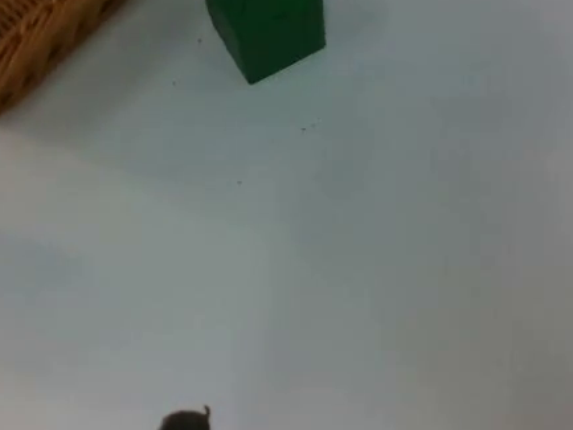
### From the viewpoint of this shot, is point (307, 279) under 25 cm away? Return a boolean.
False

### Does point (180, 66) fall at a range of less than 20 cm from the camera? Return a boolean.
False

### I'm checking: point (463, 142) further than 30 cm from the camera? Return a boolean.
True

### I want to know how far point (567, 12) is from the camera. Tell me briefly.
The distance between the lens and point (567, 12) is 45.6 cm.

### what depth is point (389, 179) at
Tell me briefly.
Looking through the camera, point (389, 179) is about 43.0 cm away.

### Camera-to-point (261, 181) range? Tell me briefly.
The range from the camera to point (261, 181) is 43.5 cm.

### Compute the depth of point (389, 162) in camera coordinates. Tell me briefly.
Point (389, 162) has a depth from the camera of 43.4 cm.

